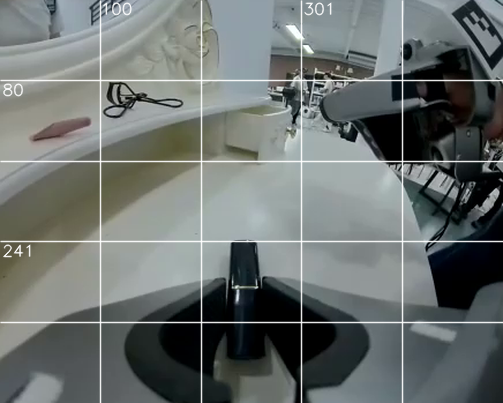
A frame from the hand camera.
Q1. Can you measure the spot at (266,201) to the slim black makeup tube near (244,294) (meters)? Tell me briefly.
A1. About 0.114 meters, straight-line.

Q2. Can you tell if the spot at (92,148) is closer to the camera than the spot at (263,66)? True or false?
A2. true

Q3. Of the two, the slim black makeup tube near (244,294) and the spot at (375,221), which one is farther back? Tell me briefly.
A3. That's the spot at (375,221).

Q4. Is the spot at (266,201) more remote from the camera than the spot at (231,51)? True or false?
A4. false

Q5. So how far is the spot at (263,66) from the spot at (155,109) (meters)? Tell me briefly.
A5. About 0.681 meters.

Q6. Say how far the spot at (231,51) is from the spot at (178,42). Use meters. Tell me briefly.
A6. It's about 0.259 meters.

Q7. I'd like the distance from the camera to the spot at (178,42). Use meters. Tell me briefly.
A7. It's roughly 0.212 meters from the lens.

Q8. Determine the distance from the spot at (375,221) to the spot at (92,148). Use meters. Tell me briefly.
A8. Approximately 0.286 meters.

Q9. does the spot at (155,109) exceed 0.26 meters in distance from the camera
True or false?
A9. false

